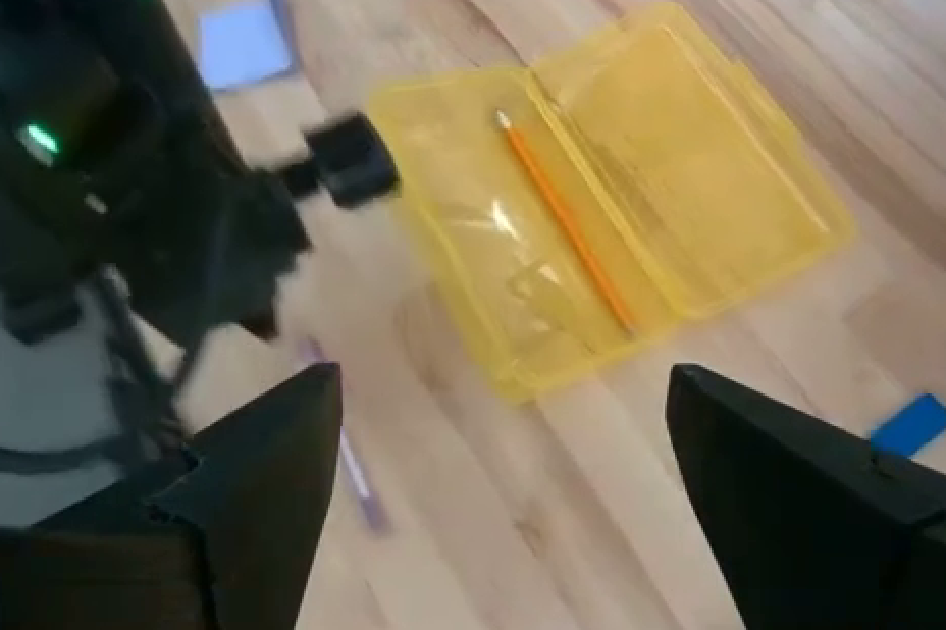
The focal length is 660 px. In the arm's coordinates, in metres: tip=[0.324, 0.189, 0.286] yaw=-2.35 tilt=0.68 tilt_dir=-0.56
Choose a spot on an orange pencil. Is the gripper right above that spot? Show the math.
Orange pencil: at (565, 219)
Going straight down, the gripper lands at: (555, 458)
Error right in the picture ≈ 0.013 m
Error up in the picture ≈ 0.153 m
Picture right, in the arm's axes = (cos(yaw), sin(yaw)) = (cos(-2.35), sin(-2.35)) = (-0.703, -0.711)
Picture up, in the arm's axes = (-sin(yaw), cos(yaw)) = (0.711, -0.703)
Move = error right * picture right + error up * picture up = 0.013 * (-0.703, -0.711) + 0.153 * (0.711, -0.703) = (0.100, -0.117) m
New position = tip + move = (0.324, 0.189) + (0.100, -0.117) = (0.424, 0.072) m
Length of the move = sqrt(0.100^2 + (-0.117)^2) = 0.154 m
Lined up (within 0.02 m)? 0.154 >= 0.02, so no
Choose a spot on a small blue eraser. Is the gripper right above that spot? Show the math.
Small blue eraser: at (914, 427)
Going straight down, the gripper lands at: (555, 458)
Error right in the picture ≈ 0.204 m
Error up in the picture ≈ 0.016 m
Picture right, in the arm's axes = (cos(yaw), sin(yaw)) = (cos(-2.35), sin(-2.35)) = (-0.703, -0.711)
Picture up, in the arm's axes = (-sin(yaw), cos(yaw)) = (0.711, -0.703)
Move = error right * picture right + error up * picture up = 0.204 * (-0.703, -0.711) + 0.016 * (0.711, -0.703) = (-0.132, -0.156) m
New position = tip + move = (0.324, 0.189) + (-0.132, -0.156) = (0.192, 0.033) m
Length of the move = sqrt((-0.132)^2 + (-0.156)^2) = 0.204 m
Lined up (within 0.02 m)? 0.204 >= 0.02, so no
